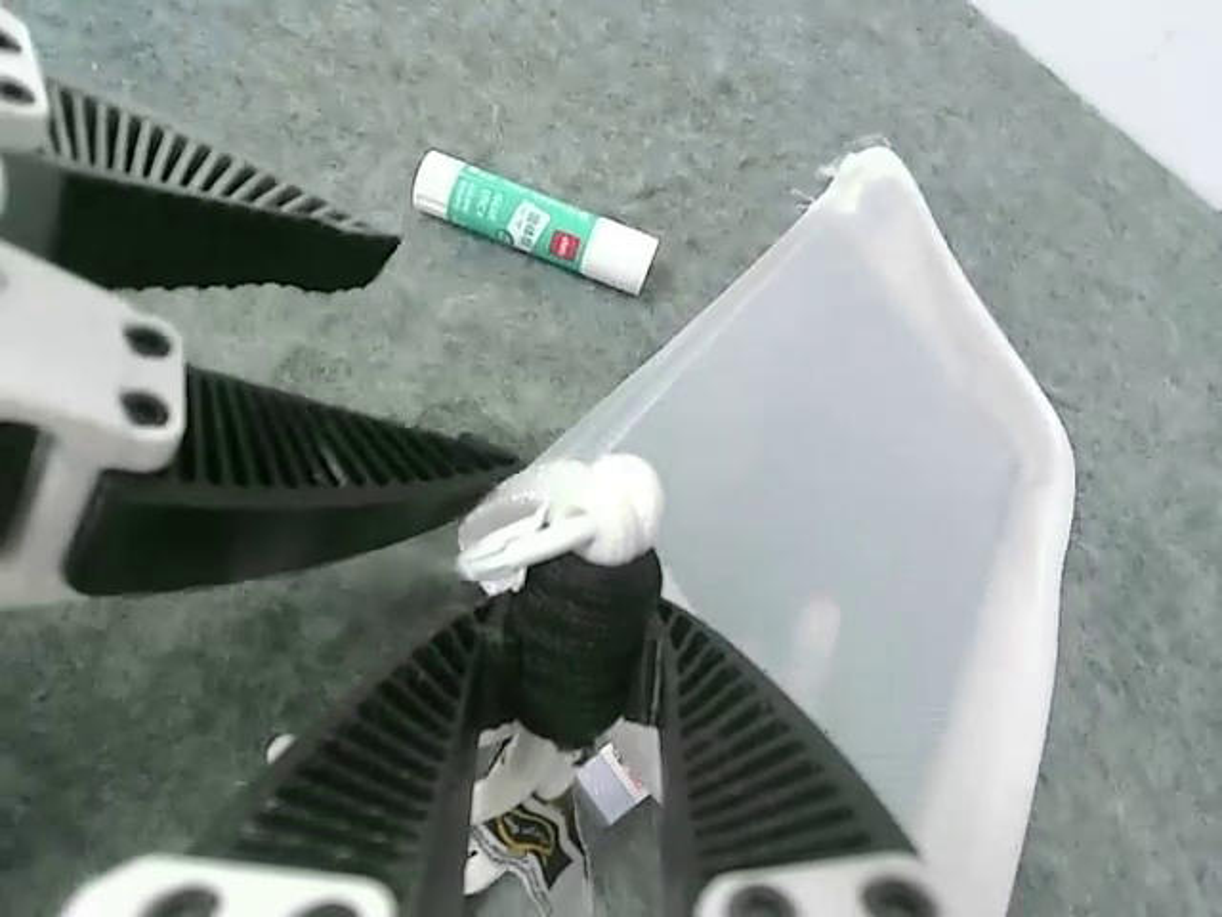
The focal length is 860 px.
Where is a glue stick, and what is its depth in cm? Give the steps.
Position in the image: (455, 191)
Edges: (417, 176), (648, 267)
Apparent size = √((648 − 417)² + (267 − 176)²) = 248 px
Real size ≈ 8.5 cm
Distance = focal length × real size ÷ apparent size = 860 × 8.5 ÷ 248 = 29.5 cm
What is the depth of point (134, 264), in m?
0.146
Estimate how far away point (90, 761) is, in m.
0.217
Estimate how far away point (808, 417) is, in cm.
28.4
